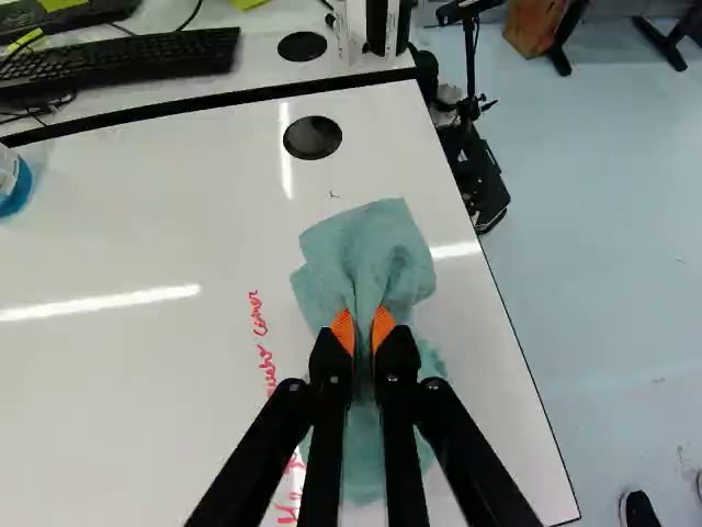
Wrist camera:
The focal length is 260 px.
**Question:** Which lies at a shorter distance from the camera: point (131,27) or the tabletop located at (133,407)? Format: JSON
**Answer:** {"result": "tabletop located at (133,407)"}

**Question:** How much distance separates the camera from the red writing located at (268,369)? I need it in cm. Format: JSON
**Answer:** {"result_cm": 28.1}

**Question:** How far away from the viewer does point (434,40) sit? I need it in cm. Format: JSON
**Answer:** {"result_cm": 171.3}

